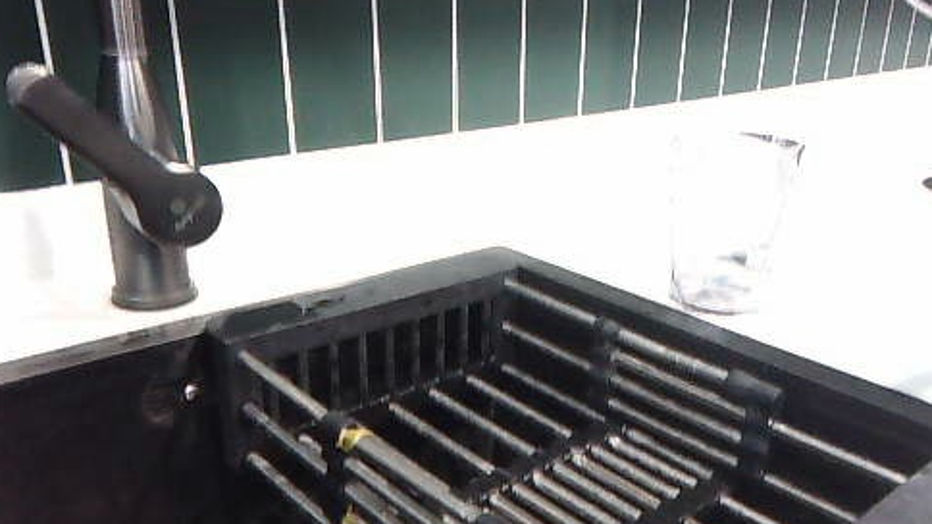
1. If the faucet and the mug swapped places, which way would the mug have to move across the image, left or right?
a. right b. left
b. left
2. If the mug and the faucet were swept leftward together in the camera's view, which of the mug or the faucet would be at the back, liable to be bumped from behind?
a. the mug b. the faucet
a. the mug
